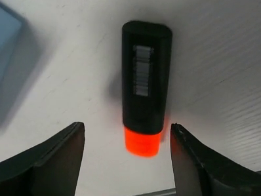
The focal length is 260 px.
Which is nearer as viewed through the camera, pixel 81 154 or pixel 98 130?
pixel 81 154

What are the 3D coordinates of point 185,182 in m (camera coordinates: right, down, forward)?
(0.022, 0.033, 0.101)

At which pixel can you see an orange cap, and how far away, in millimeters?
(142, 143), 178 millimeters

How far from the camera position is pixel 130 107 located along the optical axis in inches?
6.08

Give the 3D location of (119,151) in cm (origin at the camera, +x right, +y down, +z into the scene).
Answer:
(-1.0, 4.8, 23.4)

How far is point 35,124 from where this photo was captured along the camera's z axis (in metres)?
0.24

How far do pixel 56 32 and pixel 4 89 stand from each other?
89 millimetres

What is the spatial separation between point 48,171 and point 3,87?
138 mm

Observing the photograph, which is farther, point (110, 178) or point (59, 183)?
point (110, 178)

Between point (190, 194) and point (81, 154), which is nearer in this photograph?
point (190, 194)

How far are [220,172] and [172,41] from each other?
7.3 cm

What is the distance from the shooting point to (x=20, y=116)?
23.4 cm

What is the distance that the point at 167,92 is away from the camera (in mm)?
158

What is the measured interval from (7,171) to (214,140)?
144 millimetres

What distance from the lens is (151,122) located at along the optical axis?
0.527 ft

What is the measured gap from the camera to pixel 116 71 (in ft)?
0.51

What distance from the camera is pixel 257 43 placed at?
0.12 meters

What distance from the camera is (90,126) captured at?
0.21 meters
